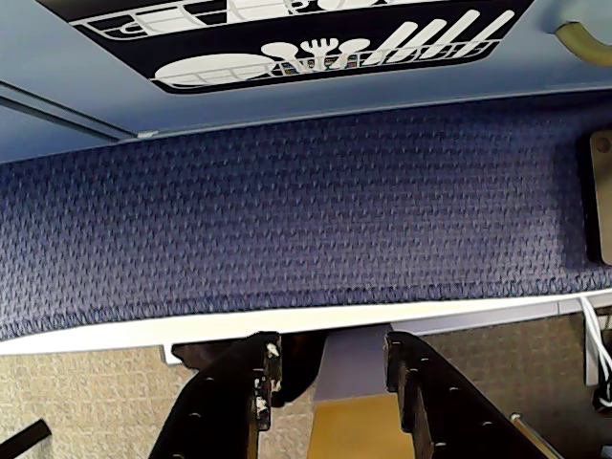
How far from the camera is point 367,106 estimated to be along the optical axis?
0.279 meters

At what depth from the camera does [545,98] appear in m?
0.282

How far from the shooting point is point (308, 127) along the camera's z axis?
0.285 metres

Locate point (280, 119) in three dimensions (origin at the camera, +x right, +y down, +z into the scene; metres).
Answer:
(-0.021, -0.048, 0.283)

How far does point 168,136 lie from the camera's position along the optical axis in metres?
0.284

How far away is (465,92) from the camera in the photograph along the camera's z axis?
0.273 m

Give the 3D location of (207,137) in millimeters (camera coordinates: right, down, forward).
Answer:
(-55, -41, 286)

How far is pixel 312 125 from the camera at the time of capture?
0.285 meters

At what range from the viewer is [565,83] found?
0.271 metres

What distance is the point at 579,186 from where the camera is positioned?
288 mm

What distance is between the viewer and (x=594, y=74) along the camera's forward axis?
25.8cm

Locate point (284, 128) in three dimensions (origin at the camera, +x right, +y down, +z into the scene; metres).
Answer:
(-0.020, -0.044, 0.285)
